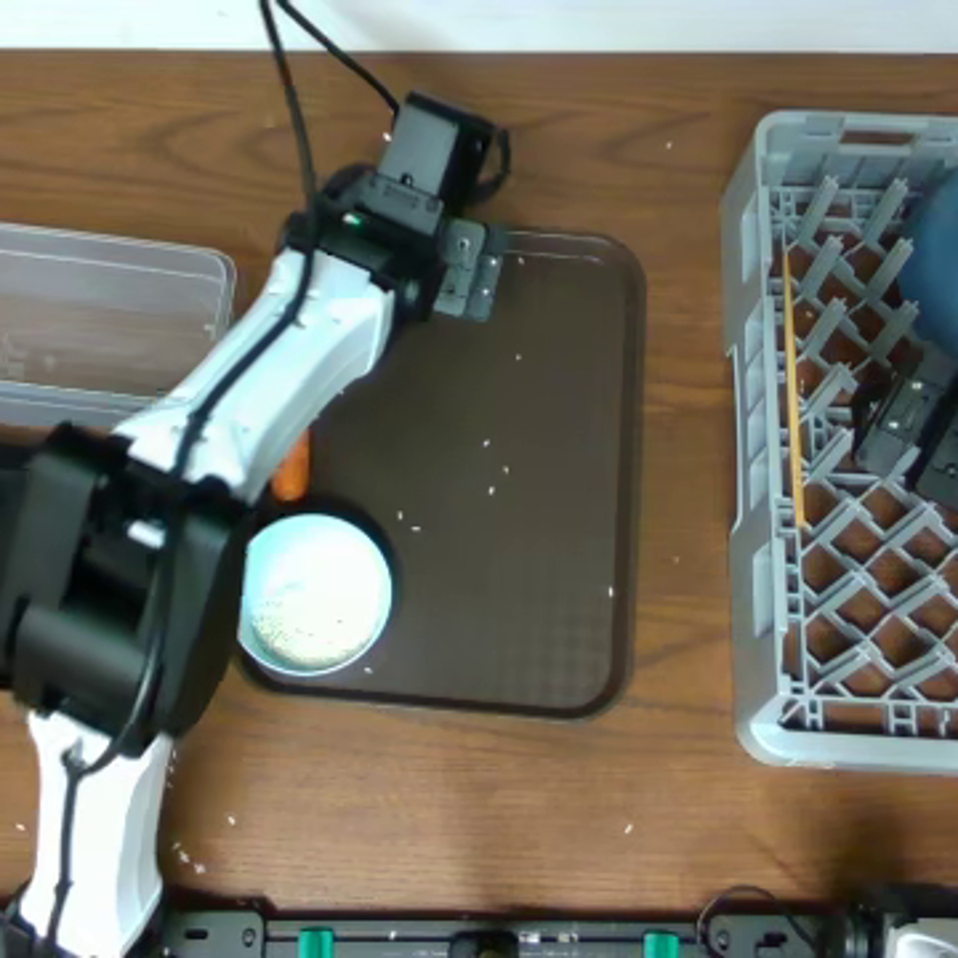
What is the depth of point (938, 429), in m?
0.567
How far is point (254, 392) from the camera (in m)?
0.551
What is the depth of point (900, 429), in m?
0.587
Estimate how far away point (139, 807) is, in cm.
61.7
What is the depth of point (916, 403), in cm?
58.4
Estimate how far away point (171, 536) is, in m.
0.490
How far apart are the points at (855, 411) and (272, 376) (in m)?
0.315
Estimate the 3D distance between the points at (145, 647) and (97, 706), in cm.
4.2
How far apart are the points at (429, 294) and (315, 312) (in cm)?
10.3
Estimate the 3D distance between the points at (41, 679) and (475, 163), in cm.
37.9
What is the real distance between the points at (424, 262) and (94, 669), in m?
0.284
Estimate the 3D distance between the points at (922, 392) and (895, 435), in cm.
2.4
